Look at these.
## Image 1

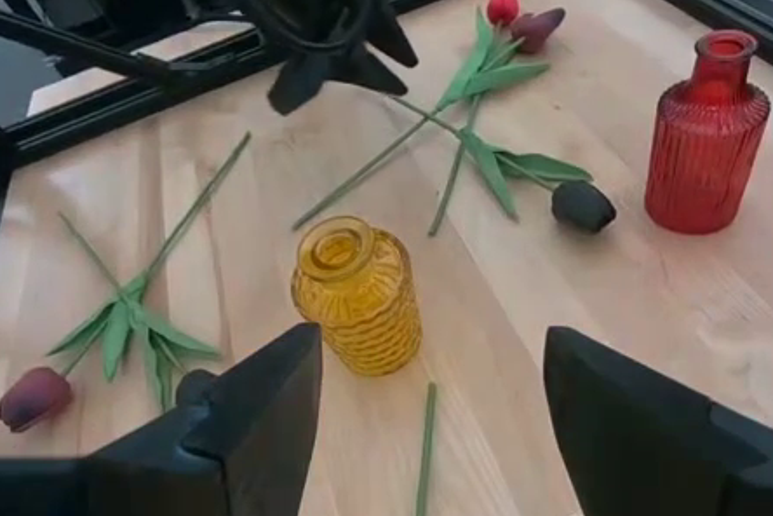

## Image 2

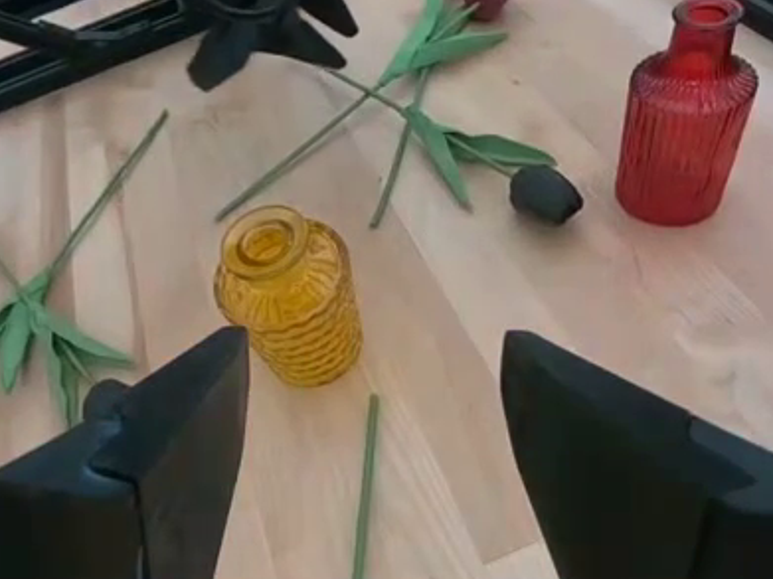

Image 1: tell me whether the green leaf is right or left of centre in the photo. left
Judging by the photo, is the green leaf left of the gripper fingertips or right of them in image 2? left
